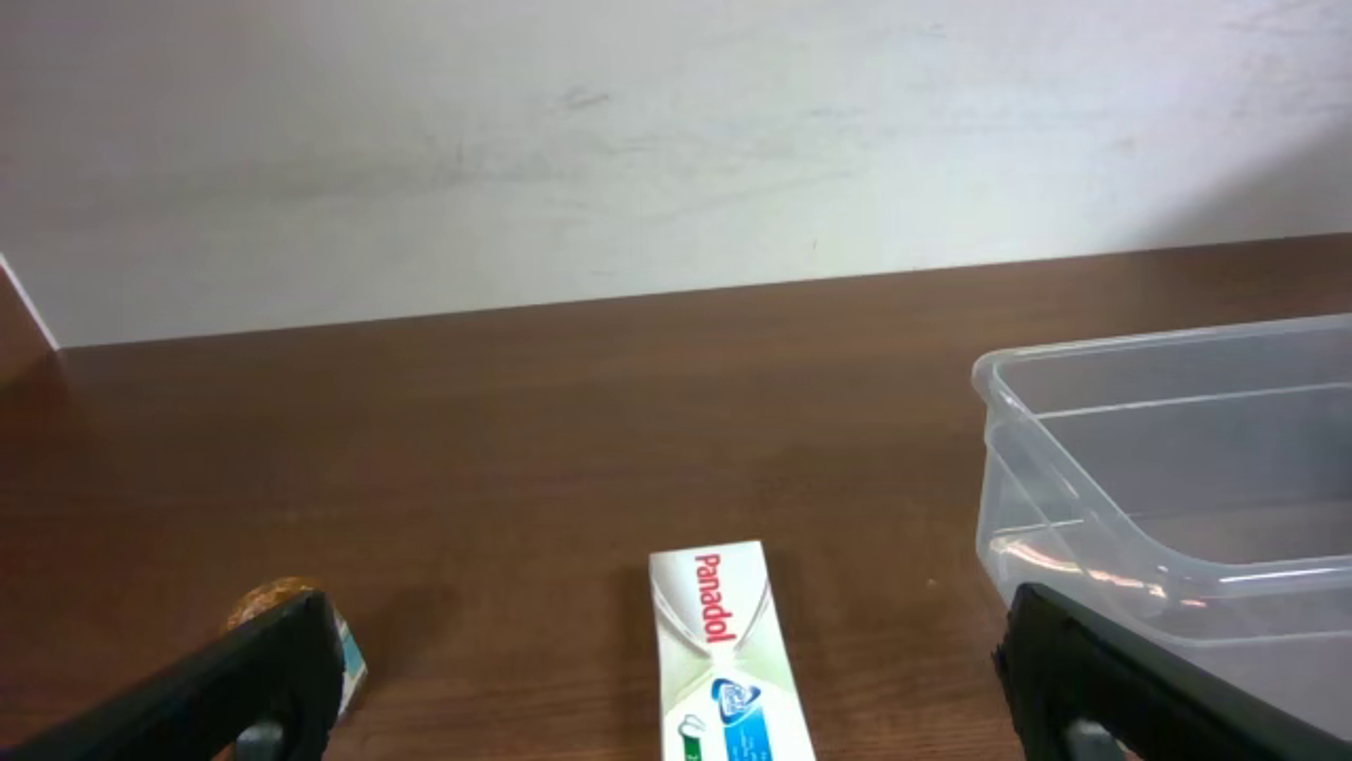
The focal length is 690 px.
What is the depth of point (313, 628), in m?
0.088
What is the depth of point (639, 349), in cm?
52.6
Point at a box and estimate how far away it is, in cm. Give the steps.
Location: (729, 694)
Opposite edges: (660, 658), (785, 650)
Size in pixels = √((785 − 660)² + (658 − 650)²) = 125 px
Physical size ≈ 4.6 cm
Distance = focal length × physical size / size in pixels = 690 × 4.6 / 125 = 25.4 cm
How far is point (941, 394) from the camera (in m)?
0.446
